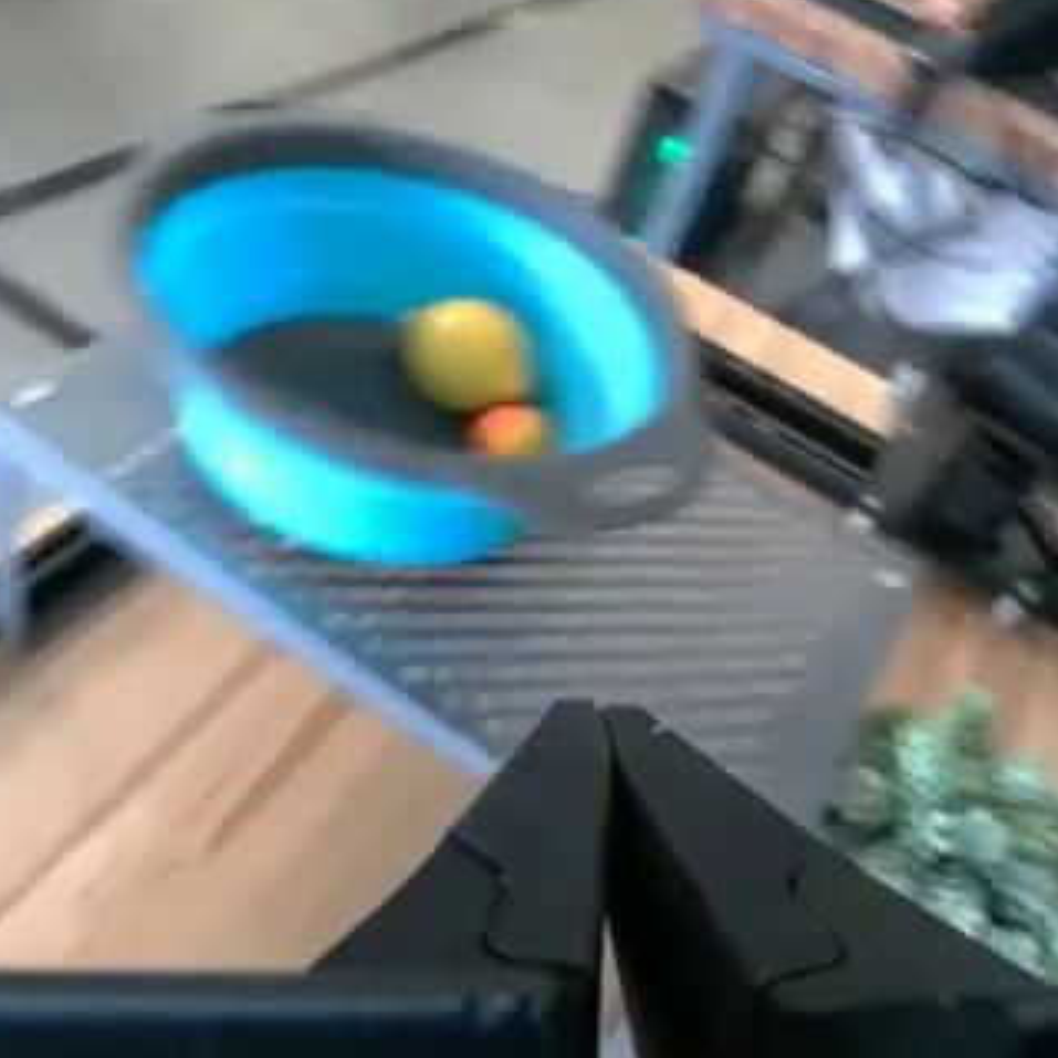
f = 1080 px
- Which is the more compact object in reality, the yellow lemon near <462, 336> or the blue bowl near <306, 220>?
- the yellow lemon
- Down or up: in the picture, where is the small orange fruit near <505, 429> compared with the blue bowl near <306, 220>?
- down
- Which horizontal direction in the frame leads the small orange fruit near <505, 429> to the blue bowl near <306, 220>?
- left
